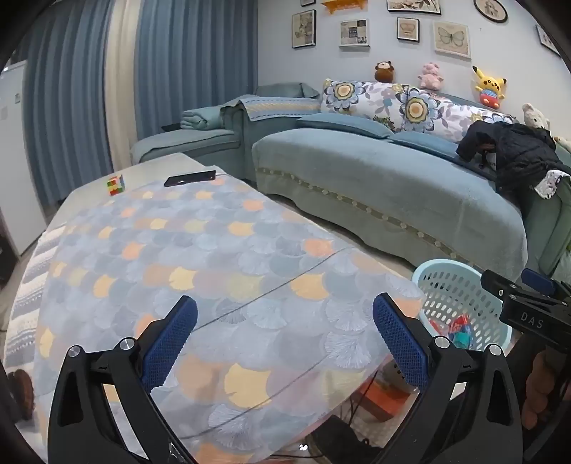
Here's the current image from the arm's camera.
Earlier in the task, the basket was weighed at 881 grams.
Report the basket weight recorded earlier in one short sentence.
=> The basket weighed 881 grams.
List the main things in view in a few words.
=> Table, puzzle cube, black handheld object, sofa, pillows, plush toys, basket, curtains, framed pictures
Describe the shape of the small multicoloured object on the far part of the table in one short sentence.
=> It is shaped like a cube.
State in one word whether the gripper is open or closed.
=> Open
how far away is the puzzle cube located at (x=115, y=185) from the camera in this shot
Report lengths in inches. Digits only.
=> 22.8
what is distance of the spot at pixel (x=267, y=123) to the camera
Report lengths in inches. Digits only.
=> 50.4
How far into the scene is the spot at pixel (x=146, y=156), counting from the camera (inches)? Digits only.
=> 40.4
